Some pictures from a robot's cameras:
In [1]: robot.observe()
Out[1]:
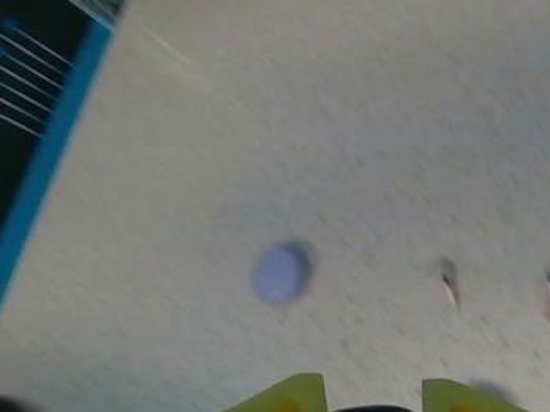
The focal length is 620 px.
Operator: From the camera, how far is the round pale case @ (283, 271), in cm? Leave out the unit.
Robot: 50.5
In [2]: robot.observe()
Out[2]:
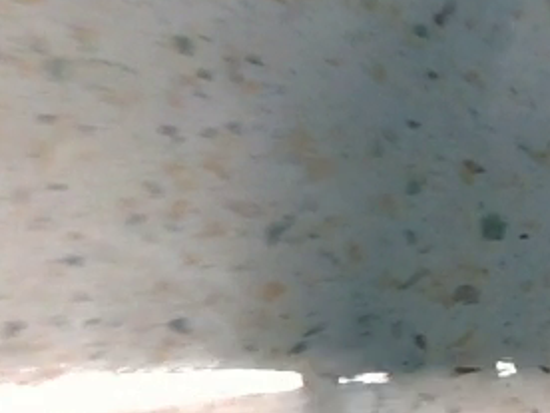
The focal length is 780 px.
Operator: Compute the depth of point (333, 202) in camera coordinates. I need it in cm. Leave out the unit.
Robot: 10.5
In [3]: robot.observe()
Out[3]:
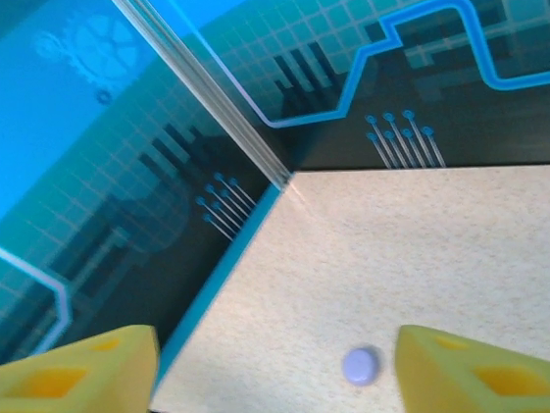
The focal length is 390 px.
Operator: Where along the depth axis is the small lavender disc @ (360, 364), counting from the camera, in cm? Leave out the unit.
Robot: 51.7
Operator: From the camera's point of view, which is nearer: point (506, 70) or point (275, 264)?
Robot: point (506, 70)
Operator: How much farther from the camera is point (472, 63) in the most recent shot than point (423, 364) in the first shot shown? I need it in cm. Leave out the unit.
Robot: 8.5
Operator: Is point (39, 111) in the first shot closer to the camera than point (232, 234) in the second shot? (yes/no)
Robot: no
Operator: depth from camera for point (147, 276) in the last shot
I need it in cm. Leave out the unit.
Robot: 80.7
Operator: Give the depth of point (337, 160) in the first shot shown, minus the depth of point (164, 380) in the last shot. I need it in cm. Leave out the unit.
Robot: -21.0
